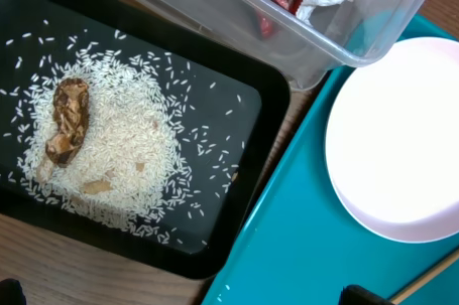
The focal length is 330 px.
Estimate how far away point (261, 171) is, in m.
0.27
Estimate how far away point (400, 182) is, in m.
0.32
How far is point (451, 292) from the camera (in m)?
0.34
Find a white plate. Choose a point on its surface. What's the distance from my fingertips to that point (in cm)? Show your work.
Where the fingertips would meet: at (179, 297), depth ≈ 9.5 cm
White plate: at (416, 136), depth ≈ 31.1 cm
Ahead = object depth − fingertip depth = 31.1 − 9.5 = 21.6 cm
Right of the fingertips ≈ 22.5 cm
Down from the fingertips ≈ -7.7 cm
Total distance = √(ahead² + right² + down²) = √(21.6² + 22.5² + (-7.7)²) = 32.1 cm
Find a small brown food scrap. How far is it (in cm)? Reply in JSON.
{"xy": [99, 186], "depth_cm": 29.2}
